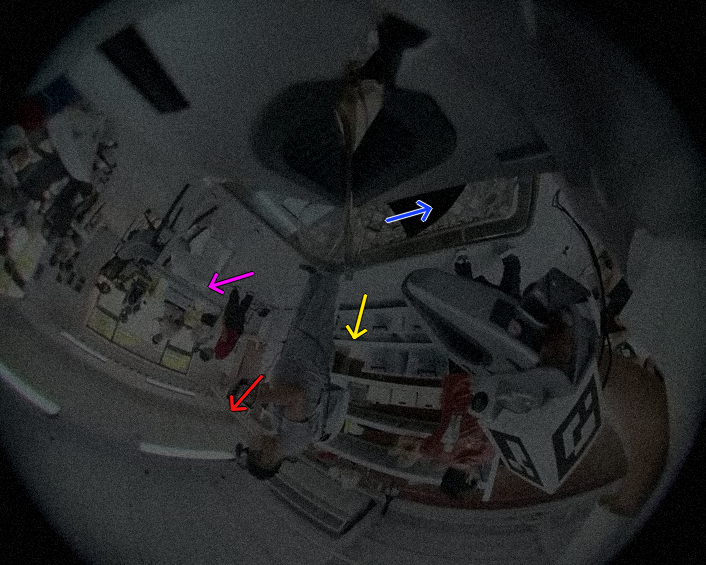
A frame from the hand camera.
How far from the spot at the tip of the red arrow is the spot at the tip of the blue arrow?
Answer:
4.70 metres.
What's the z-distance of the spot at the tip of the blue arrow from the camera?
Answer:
0.27 metres.
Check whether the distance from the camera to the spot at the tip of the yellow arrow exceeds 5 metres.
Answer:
No.
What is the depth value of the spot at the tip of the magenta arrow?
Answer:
1.27 metres.
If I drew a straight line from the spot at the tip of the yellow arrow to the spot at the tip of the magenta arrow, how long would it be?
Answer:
1.72 metres.
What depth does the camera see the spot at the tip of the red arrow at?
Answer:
2.77 metres.
